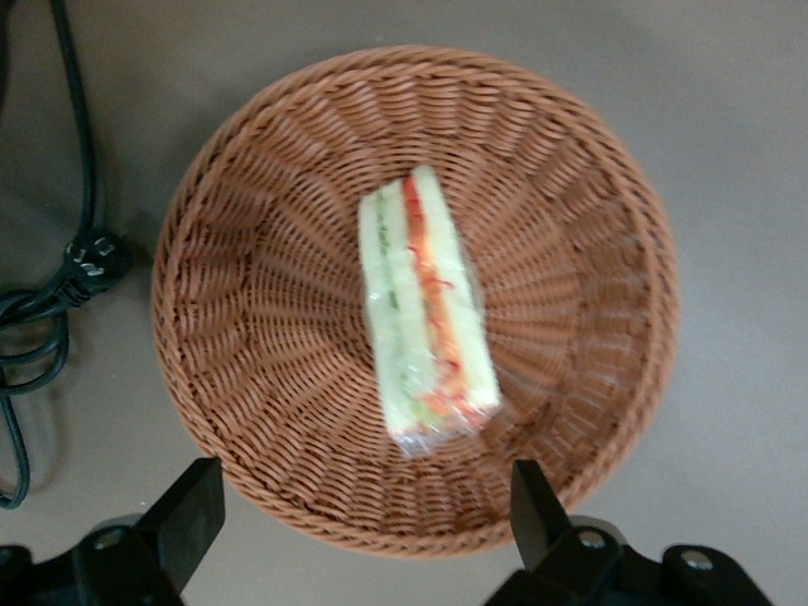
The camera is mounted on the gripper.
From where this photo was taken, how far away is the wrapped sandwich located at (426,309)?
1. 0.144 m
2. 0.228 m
2
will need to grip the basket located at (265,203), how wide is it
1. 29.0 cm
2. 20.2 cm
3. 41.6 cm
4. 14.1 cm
1
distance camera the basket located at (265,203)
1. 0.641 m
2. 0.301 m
2
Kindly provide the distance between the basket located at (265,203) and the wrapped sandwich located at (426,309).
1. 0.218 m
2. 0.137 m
2
